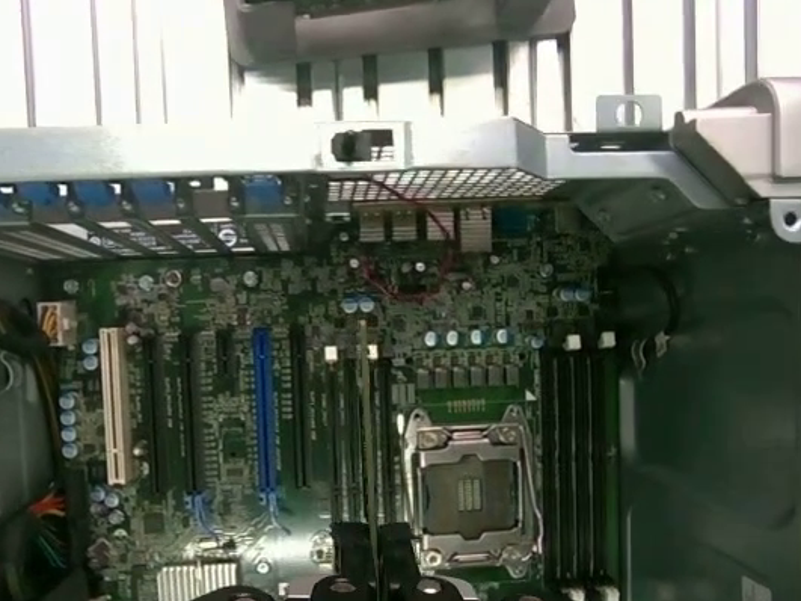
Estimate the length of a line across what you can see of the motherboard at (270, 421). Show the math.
Real size ≈ 30.3 cm
Opposite edges: (62, 440), (591, 393)
Apparent size = √((591 − 62)² + (440 − 393)²) = 531 px
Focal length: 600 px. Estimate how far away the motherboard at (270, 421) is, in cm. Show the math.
Distance = focal length × real size ÷ apparent size = 600 × 30.3 ÷ 531 = 34.2 cm
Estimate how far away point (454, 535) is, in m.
0.345
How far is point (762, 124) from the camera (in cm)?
19.9
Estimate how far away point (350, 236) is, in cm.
33.8
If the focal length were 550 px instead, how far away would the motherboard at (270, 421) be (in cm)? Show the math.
Distance = focal length × real size ÷ apparent size = 550 × 30.3 ÷ 531 = 31.4 cm
